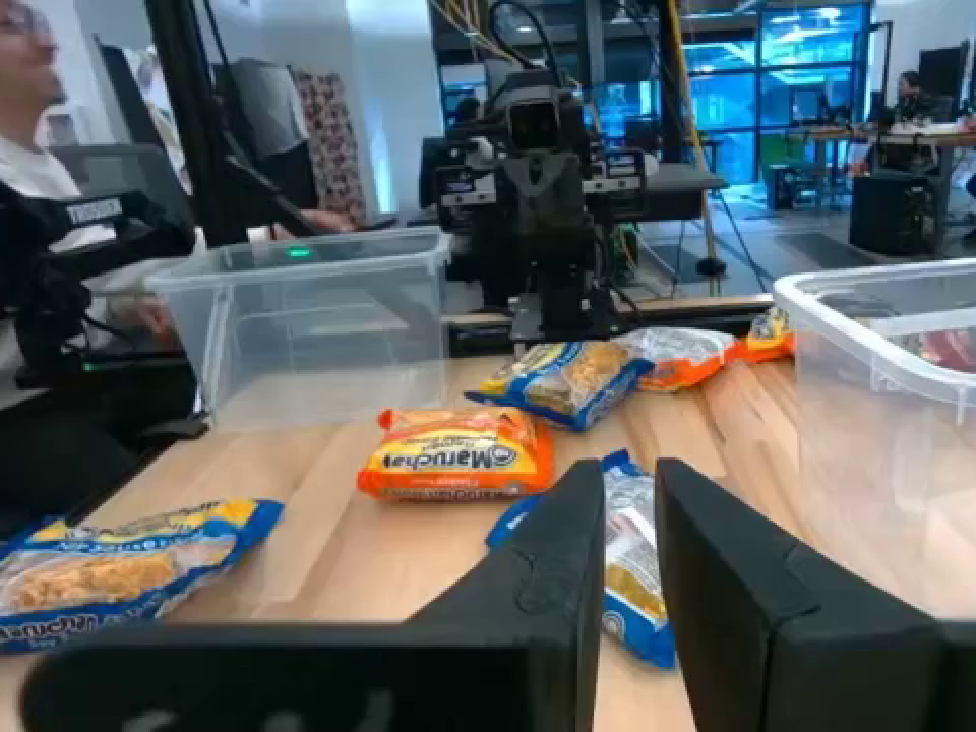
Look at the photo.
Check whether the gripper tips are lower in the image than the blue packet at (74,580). no
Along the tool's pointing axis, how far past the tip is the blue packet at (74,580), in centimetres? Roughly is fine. 19
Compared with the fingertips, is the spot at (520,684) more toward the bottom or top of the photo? bottom
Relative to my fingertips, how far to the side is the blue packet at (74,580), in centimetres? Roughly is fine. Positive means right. -28
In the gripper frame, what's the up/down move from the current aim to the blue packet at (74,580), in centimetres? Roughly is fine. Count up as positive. -18
